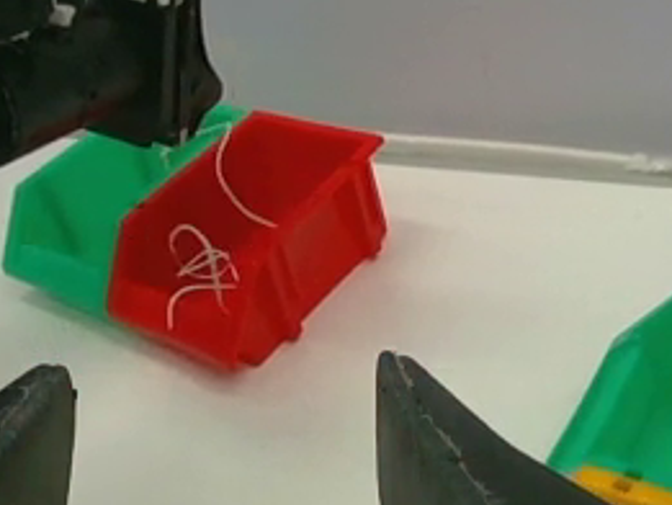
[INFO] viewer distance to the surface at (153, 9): 50.9cm
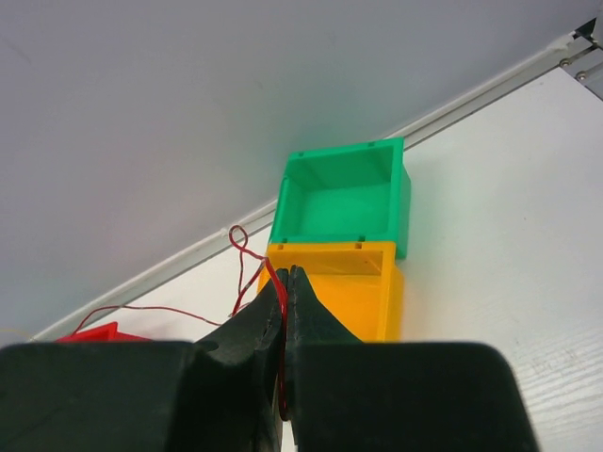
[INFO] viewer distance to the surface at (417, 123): 49.5cm
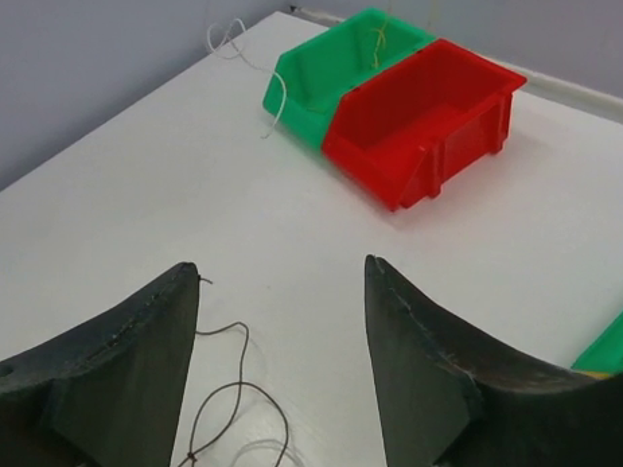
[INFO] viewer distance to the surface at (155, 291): 11.7cm
